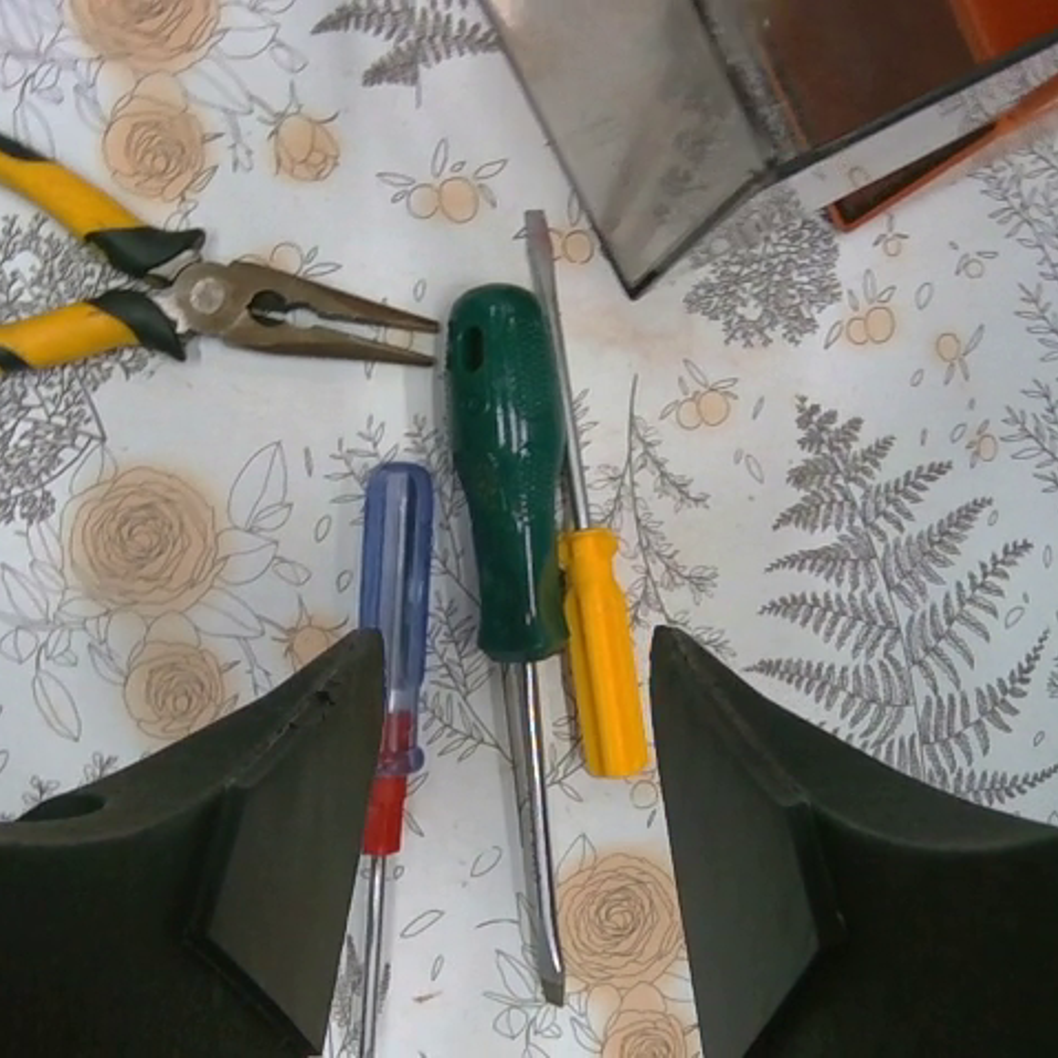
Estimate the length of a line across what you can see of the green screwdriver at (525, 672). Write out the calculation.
Physical size ≈ 20.0 cm
Endpoints: (497, 285), (550, 1001)
Size in pixels = √((550 − 497)² + (1001 − 285)²) = 718 px
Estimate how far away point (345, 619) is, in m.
0.241
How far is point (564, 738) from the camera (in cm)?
25.0
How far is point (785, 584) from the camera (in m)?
0.260
